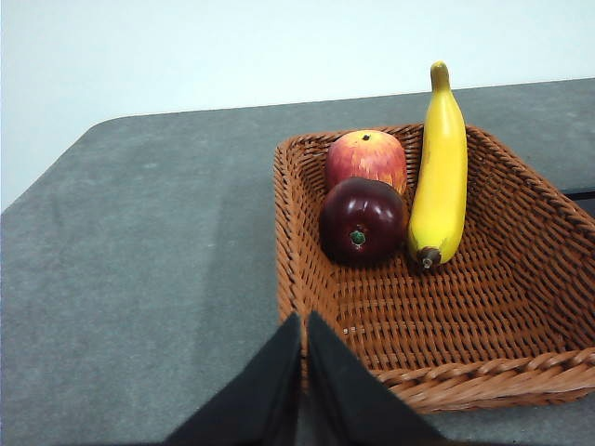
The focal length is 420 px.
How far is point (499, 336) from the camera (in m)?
0.255
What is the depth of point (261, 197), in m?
0.435
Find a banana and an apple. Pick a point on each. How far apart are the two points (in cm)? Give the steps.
Banana: at (437, 222), depth ≈ 29.2 cm
Apple: at (366, 153), depth ≈ 33.3 cm
Gap across the image ≈ 6.9 cm
Depth gap = 33.3 − 29.2 = 4.1 cm
Total distance = √(gap across the image² + depth gap²) = √(6.9² + 4.1²) = 8.0 cm
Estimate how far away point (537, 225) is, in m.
0.291
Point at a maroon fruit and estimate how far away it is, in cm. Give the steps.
Position in the image: (364, 216)
Edge pixels: (319, 216), (405, 227)
Span in the image = √((405 − 319)² + (227 − 216)²) = 87 px
Actual span ≈ 6.1 cm
Depth = focal length × actual span / span in the image = 420 × 6.1 / 87 = 29.4 cm
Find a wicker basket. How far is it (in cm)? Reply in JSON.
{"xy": [490, 330], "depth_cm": 26.0}
